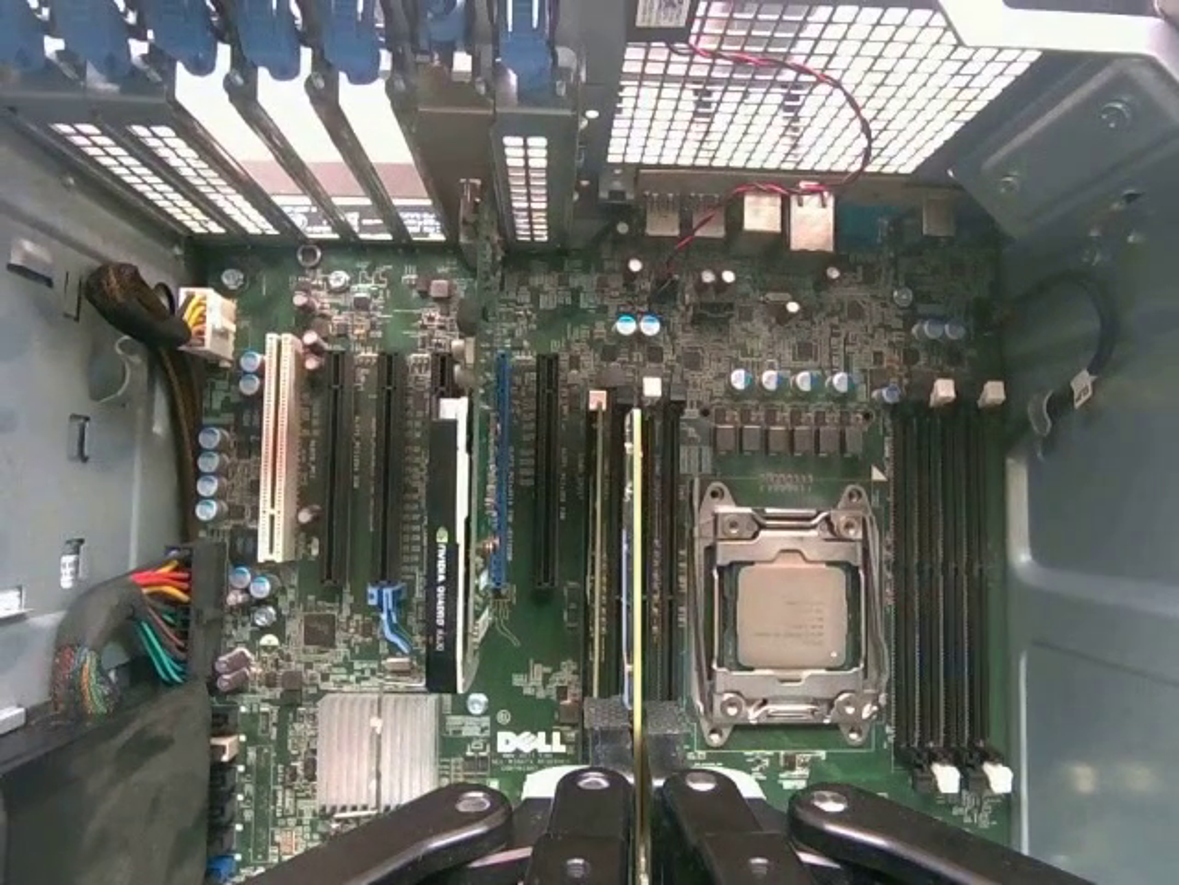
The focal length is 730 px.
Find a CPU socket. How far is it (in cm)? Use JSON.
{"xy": [787, 649], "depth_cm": 28.1}
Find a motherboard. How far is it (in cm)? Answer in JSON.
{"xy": [538, 502], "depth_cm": 28.4}
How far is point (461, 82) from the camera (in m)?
0.182
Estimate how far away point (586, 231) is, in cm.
29.3
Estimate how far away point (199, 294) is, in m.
0.263
